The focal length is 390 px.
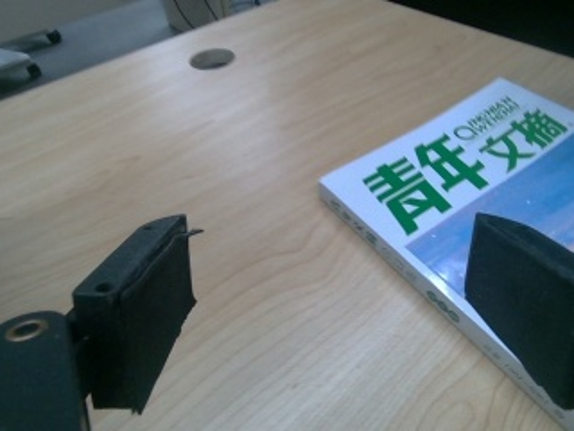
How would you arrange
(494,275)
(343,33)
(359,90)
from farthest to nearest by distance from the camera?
(343,33)
(359,90)
(494,275)

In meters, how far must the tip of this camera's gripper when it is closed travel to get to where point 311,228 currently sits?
0.140

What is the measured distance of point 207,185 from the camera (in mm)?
287

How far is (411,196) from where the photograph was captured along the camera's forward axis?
9.56 inches

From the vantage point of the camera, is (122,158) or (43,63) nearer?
(122,158)

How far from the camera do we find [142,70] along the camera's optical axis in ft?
1.372

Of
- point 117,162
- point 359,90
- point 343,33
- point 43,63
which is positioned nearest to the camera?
point 117,162

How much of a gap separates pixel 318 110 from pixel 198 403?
25.1 centimetres

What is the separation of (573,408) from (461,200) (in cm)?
18.7

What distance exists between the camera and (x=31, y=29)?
4.029 ft

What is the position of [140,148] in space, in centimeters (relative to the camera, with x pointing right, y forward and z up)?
(-12.2, 32.5, 5.6)

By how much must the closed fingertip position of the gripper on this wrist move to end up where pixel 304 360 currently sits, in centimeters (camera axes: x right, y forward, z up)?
(-0.1, 8.2, -6.5)

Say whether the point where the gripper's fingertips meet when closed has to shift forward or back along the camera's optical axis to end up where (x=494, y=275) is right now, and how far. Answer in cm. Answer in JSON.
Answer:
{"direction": "back", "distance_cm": 3.0}

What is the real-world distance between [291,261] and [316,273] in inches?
0.69

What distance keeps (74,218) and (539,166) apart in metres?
0.319

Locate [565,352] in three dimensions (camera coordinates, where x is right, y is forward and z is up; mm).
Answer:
(47, 65, -23)

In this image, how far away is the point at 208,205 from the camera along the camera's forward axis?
27.4cm

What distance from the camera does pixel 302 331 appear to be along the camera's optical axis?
20.7cm

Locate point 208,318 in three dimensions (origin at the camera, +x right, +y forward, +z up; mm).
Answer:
(-43, 215, -57)

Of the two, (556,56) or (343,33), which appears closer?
(556,56)

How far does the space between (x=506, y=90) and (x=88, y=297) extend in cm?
34.1

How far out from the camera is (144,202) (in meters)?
0.280

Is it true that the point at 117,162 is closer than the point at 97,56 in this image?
Yes

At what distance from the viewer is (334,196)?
251mm

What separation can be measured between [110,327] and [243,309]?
0.521 ft

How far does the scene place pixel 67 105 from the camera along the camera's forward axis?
0.380m

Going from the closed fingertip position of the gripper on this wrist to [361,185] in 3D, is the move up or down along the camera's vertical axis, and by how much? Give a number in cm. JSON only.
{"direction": "up", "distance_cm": 2.7}
